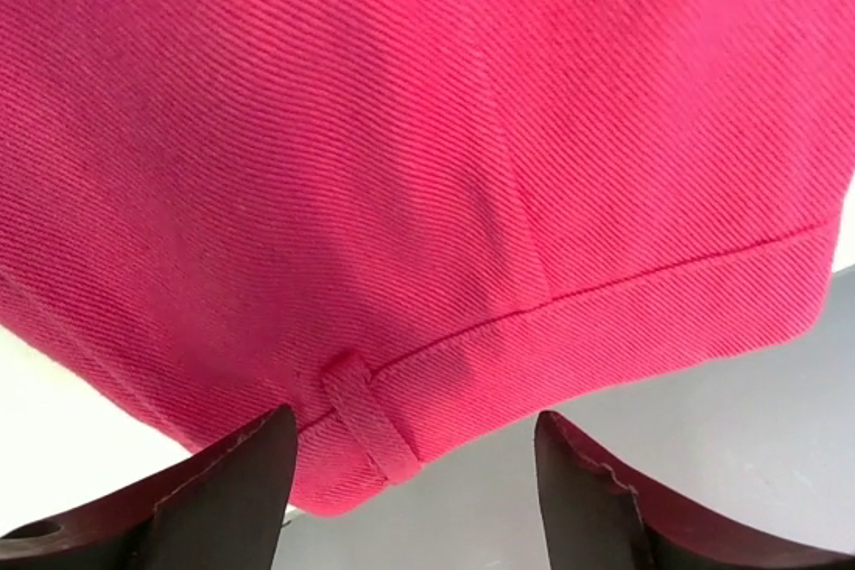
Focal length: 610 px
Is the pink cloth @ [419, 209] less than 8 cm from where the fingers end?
Yes.

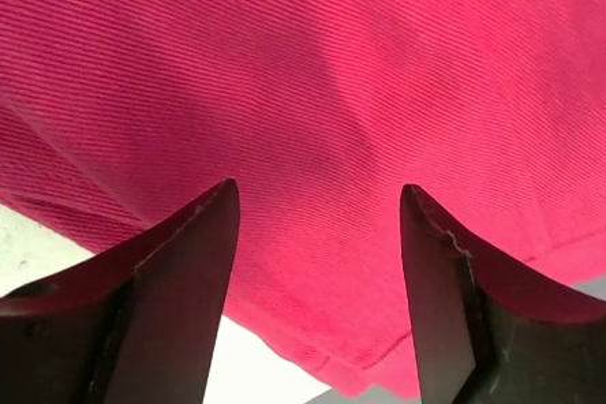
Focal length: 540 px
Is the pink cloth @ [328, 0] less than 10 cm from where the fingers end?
Yes.

